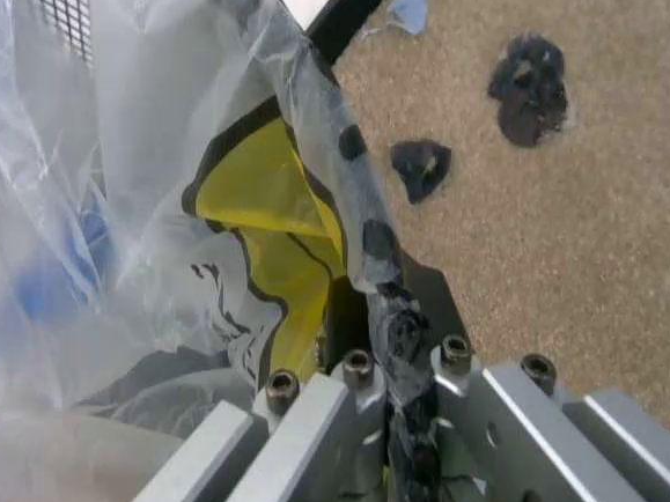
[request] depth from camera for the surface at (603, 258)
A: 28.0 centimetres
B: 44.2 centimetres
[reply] A: 28.0 centimetres
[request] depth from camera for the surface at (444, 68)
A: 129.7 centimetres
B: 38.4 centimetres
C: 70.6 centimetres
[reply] B: 38.4 centimetres
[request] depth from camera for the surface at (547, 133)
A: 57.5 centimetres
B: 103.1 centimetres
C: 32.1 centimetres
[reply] C: 32.1 centimetres
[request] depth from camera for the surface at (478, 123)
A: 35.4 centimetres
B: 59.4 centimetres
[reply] A: 35.4 centimetres
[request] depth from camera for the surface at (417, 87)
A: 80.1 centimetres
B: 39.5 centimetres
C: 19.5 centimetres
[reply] B: 39.5 centimetres
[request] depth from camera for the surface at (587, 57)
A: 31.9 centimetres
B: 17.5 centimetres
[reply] A: 31.9 centimetres
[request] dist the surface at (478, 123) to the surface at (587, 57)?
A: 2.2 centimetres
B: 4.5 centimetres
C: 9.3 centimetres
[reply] C: 9.3 centimetres
